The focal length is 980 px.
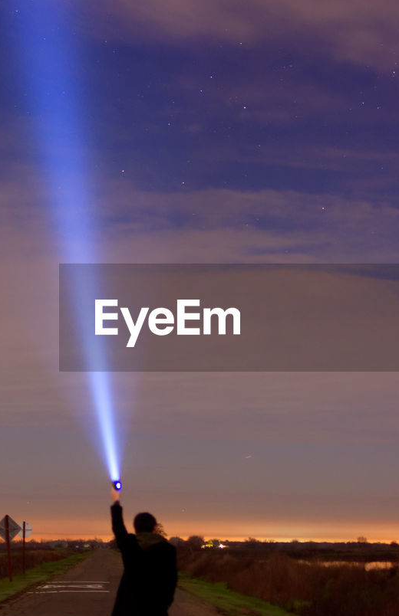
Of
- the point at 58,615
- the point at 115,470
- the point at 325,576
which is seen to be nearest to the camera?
the point at 115,470

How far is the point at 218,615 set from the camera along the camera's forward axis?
82.0 feet

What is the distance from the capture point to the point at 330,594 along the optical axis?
98.2 ft

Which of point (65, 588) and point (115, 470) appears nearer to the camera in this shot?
point (115, 470)

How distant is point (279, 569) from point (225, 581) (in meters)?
8.97

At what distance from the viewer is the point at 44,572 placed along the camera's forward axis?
194ft

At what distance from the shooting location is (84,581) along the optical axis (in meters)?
42.4

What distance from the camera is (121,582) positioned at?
1024 centimetres

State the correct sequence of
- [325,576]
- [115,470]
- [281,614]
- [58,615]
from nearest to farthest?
[115,470], [58,615], [281,614], [325,576]

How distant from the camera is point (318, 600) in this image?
29.3 metres

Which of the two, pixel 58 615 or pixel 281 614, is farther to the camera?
pixel 281 614

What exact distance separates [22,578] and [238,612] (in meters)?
26.9

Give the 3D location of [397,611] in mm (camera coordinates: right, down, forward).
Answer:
(4648, 7191, 23169)

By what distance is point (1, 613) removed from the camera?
2437 centimetres

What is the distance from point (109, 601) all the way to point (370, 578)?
8.70 metres

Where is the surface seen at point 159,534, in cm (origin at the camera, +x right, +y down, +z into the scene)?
(-43, 240, 1026)

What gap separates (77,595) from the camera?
31519 millimetres

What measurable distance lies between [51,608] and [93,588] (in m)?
10.9

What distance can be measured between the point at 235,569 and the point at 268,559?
1837 millimetres

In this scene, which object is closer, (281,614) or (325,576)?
(281,614)

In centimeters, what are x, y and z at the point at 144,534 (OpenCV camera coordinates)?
(-57, 237, 1012)

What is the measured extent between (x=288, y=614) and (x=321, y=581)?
20.4 ft

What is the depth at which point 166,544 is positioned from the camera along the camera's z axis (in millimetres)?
10181
